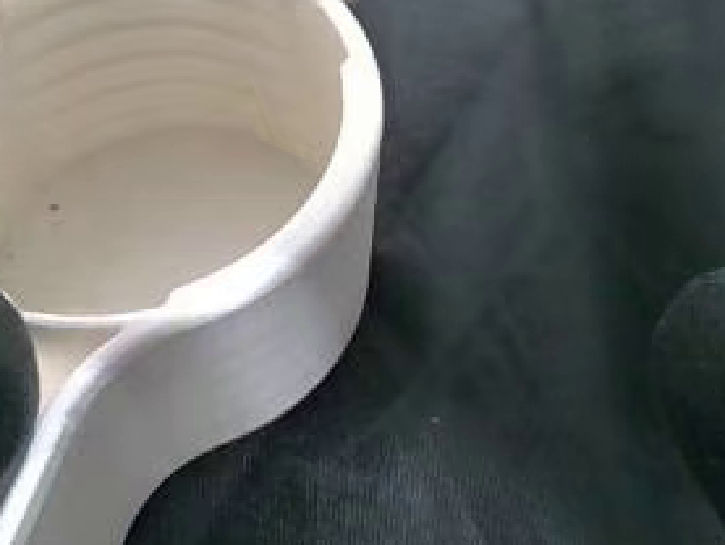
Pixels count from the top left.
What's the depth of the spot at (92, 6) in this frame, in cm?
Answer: 15.3 centimetres
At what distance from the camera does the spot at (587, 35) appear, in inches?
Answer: 7.8 inches
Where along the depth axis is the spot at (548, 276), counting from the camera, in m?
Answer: 0.170 metres
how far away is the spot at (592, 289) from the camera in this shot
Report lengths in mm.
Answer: 169 millimetres
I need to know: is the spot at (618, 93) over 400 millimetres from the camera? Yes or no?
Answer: no
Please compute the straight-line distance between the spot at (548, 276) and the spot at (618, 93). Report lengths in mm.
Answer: 39 millimetres
